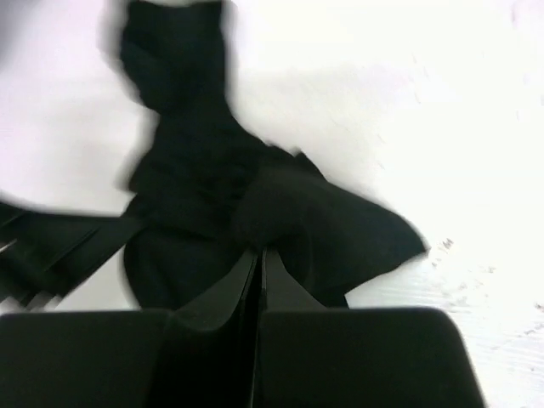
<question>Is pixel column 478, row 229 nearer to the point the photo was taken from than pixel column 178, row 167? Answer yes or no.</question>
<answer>Yes.</answer>
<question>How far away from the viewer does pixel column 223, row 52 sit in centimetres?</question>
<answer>32.8cm.</answer>
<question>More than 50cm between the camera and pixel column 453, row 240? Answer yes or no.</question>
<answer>No.</answer>
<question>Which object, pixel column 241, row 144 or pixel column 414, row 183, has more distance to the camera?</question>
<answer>Pixel column 241, row 144.</answer>
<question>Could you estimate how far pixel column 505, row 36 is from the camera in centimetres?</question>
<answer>25.2cm.</answer>
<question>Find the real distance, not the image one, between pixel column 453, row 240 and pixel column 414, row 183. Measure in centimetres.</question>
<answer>5.0cm.</answer>
